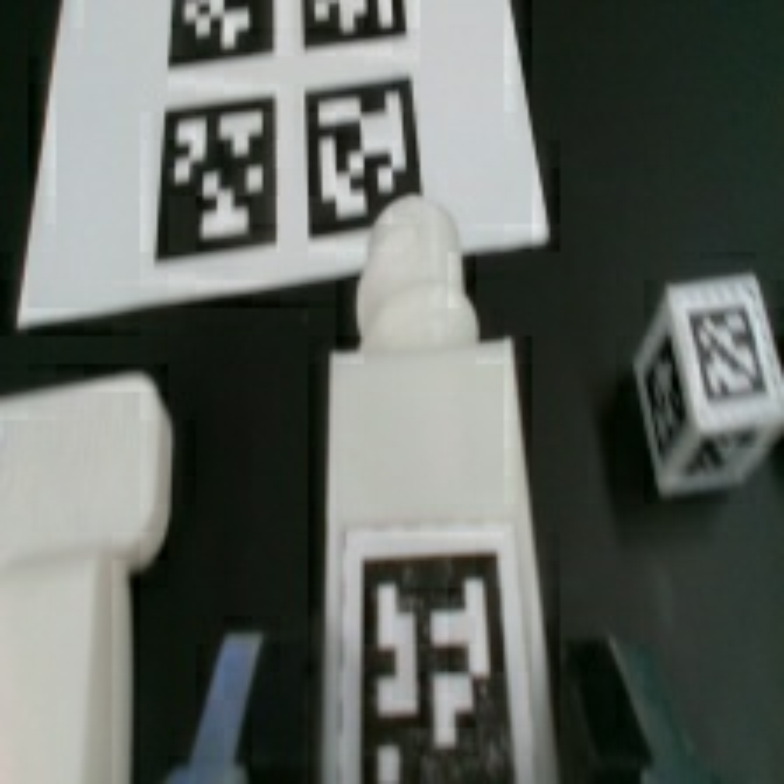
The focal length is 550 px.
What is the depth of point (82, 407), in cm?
18.2
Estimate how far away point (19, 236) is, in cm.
22.3
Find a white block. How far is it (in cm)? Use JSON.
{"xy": [78, 561], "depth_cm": 17.1}
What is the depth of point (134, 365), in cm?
20.8
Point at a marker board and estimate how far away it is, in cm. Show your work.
Pixel: (281, 141)
Edges: (39, 166), (523, 88)
Size in pixels = sqrt((523 - 39)**2 + (166 - 88)**2) = 490 px
Physical size ~ 20.8 cm
Distance from the camera = focal length * physical size / size in pixels = 550 * 20.8 / 490 = 23.3 cm
